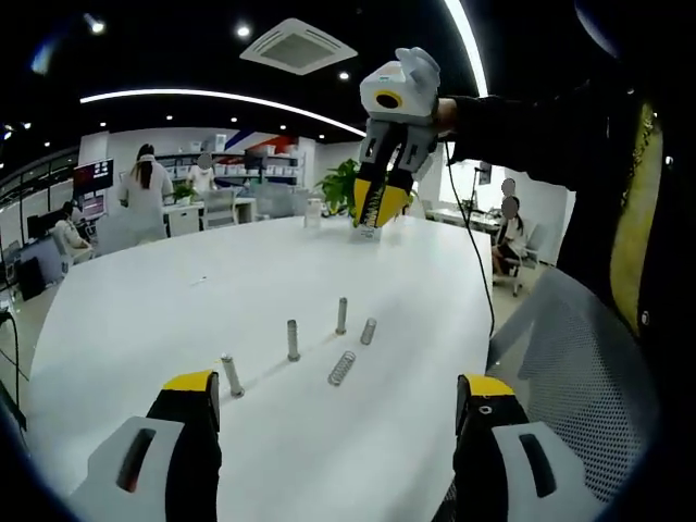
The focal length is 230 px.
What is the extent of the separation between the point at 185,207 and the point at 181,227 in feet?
1.068

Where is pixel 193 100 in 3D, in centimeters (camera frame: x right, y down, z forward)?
(-303.1, -343.5, 293.3)

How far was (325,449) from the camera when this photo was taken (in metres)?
0.165

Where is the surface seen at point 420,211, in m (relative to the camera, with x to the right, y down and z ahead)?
(1.292, -0.984, 3.614)

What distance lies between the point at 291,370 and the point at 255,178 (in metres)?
5.026

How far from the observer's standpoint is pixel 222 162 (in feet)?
14.282

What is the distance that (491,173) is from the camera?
2003 mm

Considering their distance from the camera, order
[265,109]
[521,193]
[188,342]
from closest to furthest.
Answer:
1. [188,342]
2. [521,193]
3. [265,109]

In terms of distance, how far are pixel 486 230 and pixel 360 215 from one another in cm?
319.3

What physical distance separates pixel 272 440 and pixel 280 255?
581 mm

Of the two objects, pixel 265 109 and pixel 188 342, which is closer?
pixel 188 342

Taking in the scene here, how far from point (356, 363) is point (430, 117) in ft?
1.001

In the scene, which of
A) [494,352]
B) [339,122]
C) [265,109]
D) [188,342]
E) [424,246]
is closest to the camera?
[188,342]

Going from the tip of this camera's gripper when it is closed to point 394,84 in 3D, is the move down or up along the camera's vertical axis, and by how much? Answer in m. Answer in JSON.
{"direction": "up", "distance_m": 0.230}

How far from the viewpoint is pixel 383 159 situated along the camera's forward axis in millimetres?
237

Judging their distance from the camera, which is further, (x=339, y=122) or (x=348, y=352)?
(x=339, y=122)

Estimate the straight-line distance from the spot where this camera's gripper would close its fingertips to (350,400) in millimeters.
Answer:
139

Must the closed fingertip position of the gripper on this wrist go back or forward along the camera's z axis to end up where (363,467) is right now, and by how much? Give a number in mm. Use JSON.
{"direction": "forward", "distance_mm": 32}

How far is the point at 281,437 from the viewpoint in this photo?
171 mm

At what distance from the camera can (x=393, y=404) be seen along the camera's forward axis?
0.222 metres

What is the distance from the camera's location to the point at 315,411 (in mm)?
207

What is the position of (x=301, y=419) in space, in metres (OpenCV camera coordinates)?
(-0.042, 0.151, 0.196)

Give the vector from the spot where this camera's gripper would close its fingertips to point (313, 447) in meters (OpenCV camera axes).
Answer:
(-0.030, 0.105, 0.050)

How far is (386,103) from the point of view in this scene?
186 millimetres

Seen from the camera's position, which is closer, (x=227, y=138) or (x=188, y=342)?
(x=188, y=342)

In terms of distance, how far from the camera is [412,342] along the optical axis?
330 mm

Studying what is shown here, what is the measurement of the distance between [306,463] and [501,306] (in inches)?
106.12
